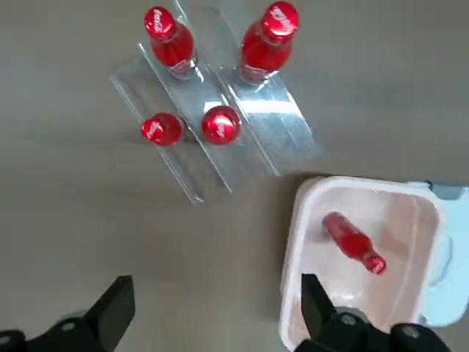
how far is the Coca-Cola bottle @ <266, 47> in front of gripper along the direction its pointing 0.121 m.
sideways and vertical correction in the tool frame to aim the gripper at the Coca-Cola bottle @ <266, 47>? Right: 0.036 m and up: 0.160 m.
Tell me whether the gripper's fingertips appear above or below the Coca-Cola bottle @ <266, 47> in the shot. Below.
